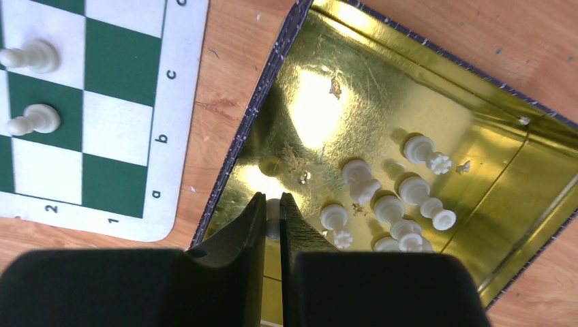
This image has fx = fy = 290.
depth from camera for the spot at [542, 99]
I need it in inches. 7.1 inches
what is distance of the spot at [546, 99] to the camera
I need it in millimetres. 181 millimetres
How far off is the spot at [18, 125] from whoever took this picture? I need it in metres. 0.142 metres
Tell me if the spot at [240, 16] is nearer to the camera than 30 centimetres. Yes
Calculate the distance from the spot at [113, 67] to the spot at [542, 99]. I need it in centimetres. 25.2 centimetres
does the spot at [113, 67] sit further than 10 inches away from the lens No
